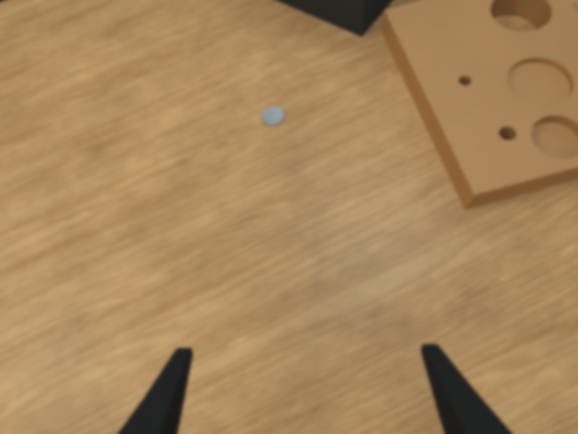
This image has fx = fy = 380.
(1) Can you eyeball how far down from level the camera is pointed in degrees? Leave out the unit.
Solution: 63
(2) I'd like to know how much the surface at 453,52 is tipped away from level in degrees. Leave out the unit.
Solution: 0
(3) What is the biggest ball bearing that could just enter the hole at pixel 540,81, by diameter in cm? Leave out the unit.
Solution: 5
